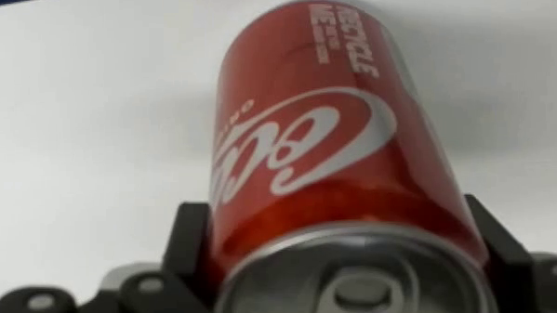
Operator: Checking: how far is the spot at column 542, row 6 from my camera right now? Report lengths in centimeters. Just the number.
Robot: 21.7
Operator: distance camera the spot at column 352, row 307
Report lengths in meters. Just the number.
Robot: 0.134
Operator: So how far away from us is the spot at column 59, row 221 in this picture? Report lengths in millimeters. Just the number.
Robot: 258
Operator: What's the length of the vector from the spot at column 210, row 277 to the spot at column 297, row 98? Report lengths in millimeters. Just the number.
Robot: 48
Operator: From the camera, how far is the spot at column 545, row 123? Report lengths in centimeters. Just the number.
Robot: 25.8
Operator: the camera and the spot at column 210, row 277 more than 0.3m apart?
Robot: No
